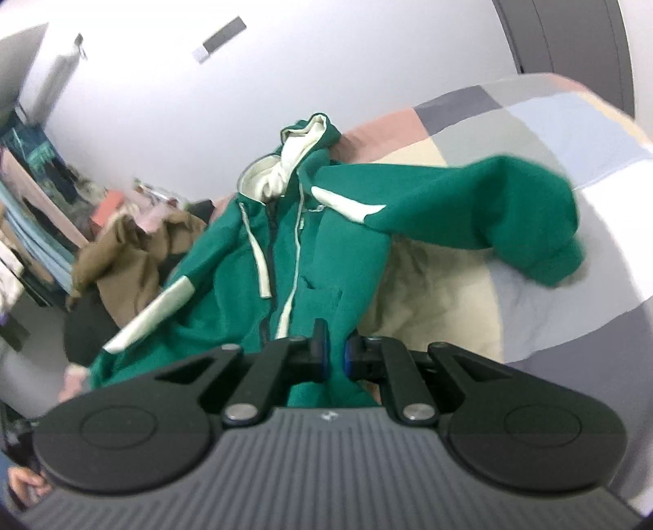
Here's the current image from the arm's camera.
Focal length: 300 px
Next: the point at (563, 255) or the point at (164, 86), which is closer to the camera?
the point at (563, 255)
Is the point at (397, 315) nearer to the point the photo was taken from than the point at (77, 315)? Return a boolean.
true
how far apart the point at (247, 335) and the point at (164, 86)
1714 millimeters
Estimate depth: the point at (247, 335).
395 millimeters
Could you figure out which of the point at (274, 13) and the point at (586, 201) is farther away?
the point at (274, 13)
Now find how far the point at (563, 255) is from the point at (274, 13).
1597 millimeters
